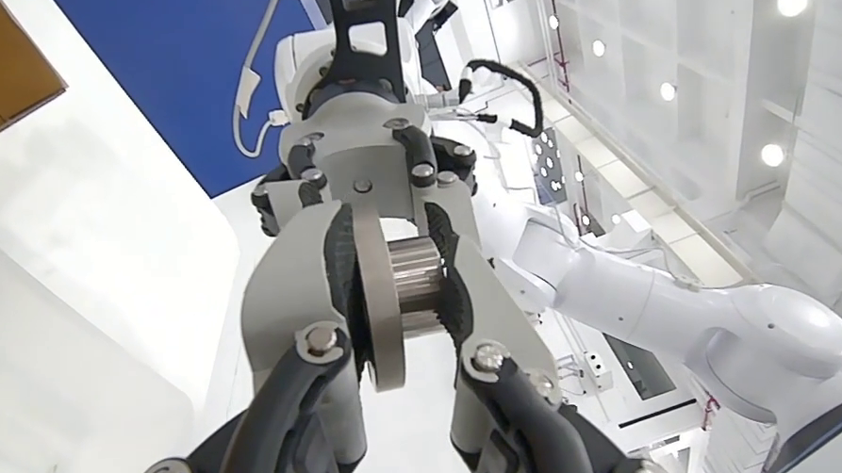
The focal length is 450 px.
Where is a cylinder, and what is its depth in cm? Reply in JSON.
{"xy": [416, 259], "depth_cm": 12.5}
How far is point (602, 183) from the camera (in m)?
6.794
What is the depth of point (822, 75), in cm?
394.8
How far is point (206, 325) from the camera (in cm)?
52.9
